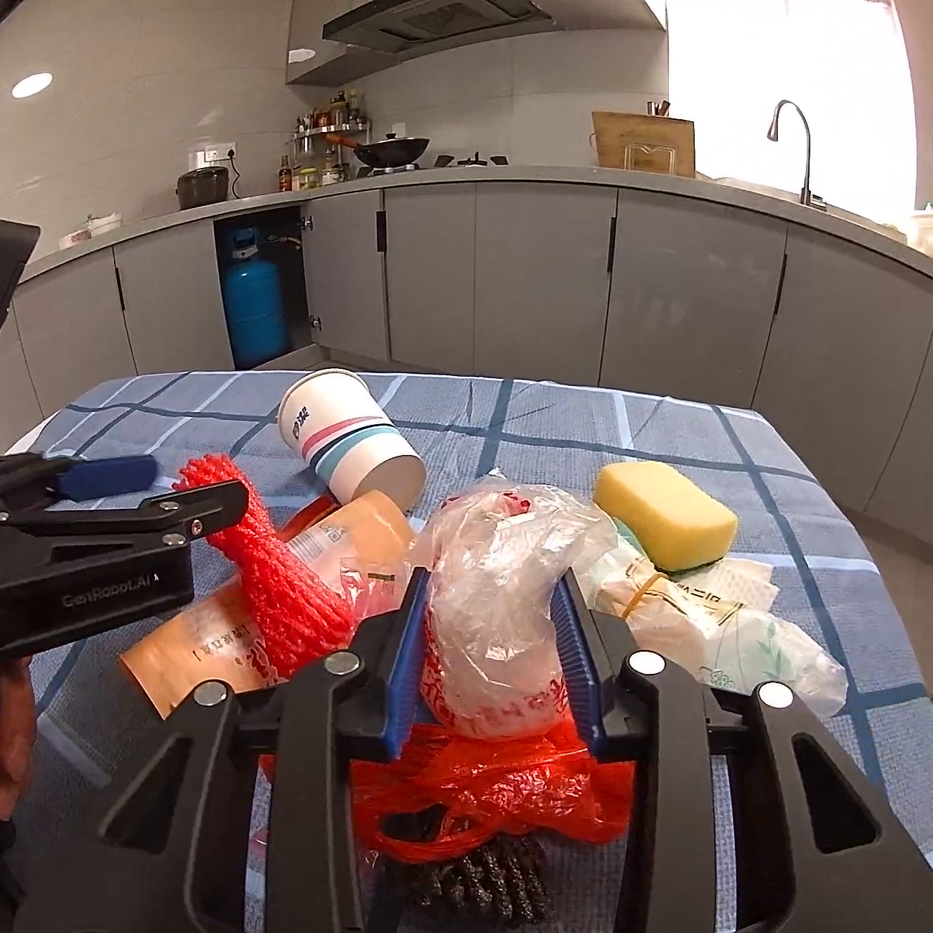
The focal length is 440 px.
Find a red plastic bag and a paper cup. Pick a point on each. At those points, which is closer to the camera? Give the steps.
Red plastic bag: pixel (545, 782), depth ≈ 9.9 cm
Paper cup: pixel (329, 419), depth ≈ 23.9 cm
Depths: 9.9 < 23.9
Closer to the camera: red plastic bag
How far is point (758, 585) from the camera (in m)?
0.180
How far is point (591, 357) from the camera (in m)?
1.177
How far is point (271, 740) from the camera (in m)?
0.062
